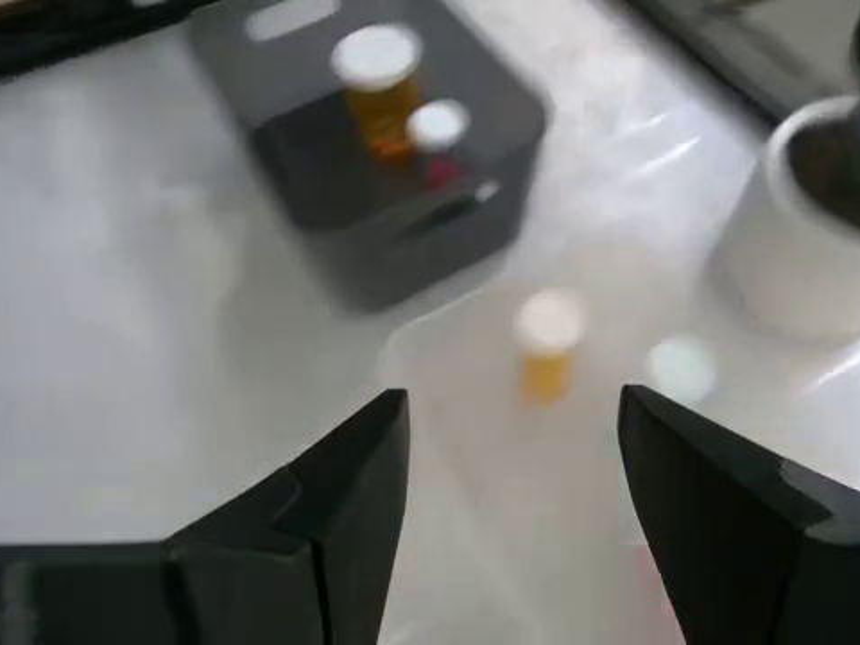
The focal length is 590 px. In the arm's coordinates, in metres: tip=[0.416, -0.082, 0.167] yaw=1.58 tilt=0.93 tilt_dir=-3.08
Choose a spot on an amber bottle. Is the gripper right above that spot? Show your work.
Amber bottle: at (378, 88)
Spot straight below the gripper: (523, 573)
Error right in the image ≈ -0.069 m
Error up in the image ≈ 0.231 m
Image right, in the arm's axes = (cos(yaw), sin(yaw)) = (cos(1.58), sin(1.58)) = (-0.009, 1.000)
Image up, in the arm's axes = (-sin(yaw), cos(yaw)) = (-1.000, -0.009)
Move = error right * image right + error up * image up = -0.069 * (-0.009, 1.000) + 0.231 * (-1.000, -0.009) = (-0.230, -0.071) m
New position = tip + move = (0.416, -0.082) + (-0.230, -0.071) = (0.186, -0.153) m
Length of the move = sqrt((-0.230)^2 + (-0.071)^2) = 0.241 m
Lined up (within 0.02 m)? 0.241 >= 0.02, so no
